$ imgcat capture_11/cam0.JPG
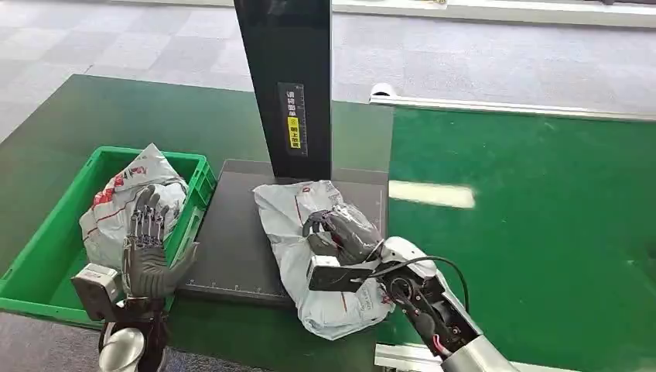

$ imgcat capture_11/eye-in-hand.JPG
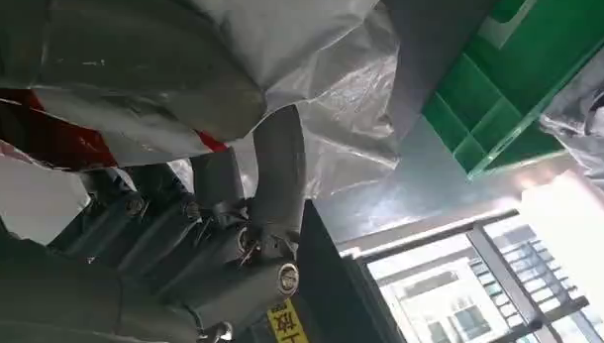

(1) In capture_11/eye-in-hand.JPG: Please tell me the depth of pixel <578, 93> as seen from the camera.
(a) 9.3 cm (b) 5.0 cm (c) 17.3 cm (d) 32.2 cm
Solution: (d)
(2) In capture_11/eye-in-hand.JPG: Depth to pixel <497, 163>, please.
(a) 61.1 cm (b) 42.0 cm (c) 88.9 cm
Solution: (b)
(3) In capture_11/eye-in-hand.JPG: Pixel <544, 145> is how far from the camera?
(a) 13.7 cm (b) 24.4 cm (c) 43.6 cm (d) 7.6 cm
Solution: (c)
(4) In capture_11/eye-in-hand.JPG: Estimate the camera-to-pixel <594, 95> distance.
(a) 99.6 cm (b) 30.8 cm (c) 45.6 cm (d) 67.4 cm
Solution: (b)
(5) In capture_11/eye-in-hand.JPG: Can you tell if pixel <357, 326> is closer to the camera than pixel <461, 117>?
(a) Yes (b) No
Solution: (a)
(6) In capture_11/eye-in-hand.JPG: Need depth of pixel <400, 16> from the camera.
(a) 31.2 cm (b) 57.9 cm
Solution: (a)
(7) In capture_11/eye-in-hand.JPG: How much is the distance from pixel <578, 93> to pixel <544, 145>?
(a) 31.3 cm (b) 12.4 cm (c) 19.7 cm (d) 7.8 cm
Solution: (b)
